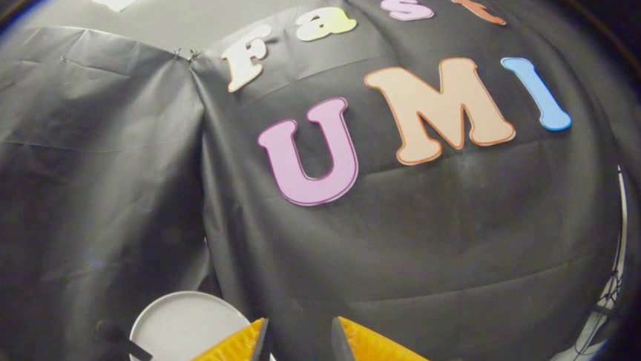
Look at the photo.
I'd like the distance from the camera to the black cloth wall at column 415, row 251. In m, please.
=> 0.494 meters
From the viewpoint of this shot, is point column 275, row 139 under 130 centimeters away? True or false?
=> true
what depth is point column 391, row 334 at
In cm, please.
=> 44.5 centimeters
